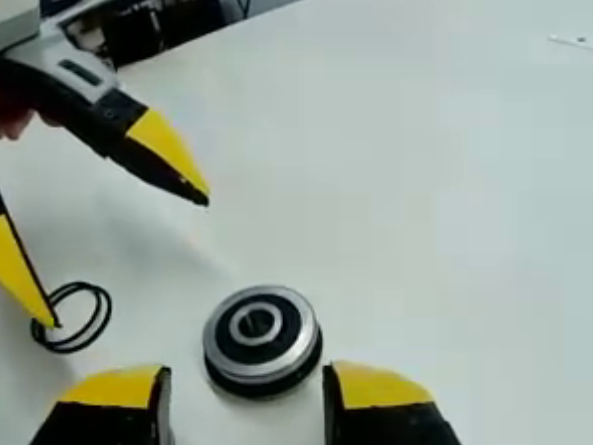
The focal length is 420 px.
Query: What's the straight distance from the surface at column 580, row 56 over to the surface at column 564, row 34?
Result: Approximately 6.6 cm.
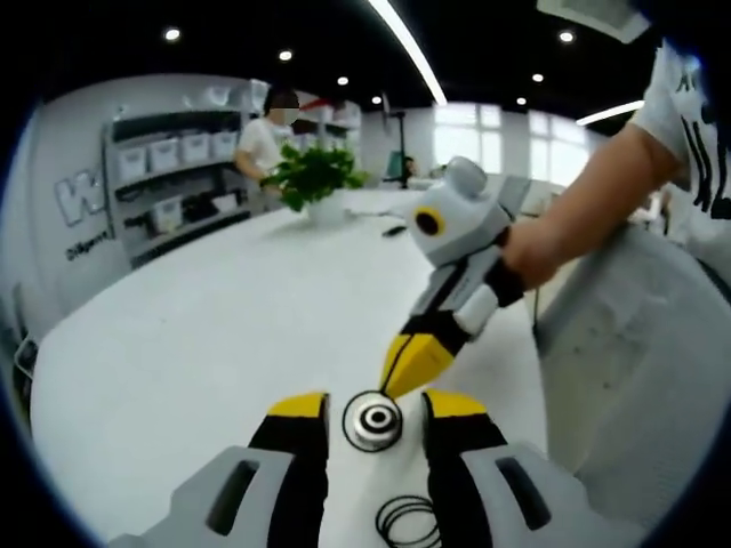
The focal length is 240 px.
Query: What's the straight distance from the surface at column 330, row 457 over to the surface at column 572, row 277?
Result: Approximately 33.9 cm.
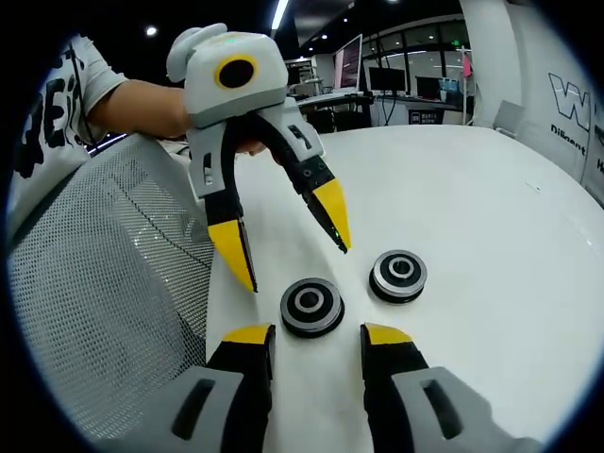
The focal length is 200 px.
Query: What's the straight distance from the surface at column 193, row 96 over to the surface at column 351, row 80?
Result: Approximately 70.2 cm.
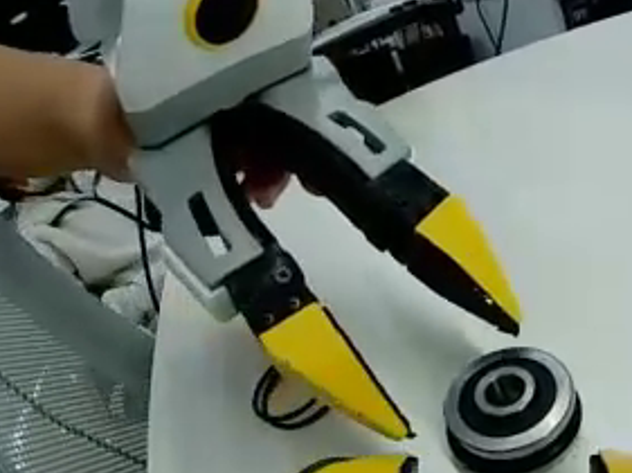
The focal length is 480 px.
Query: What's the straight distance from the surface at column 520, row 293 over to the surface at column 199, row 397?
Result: Approximately 17.2 cm.
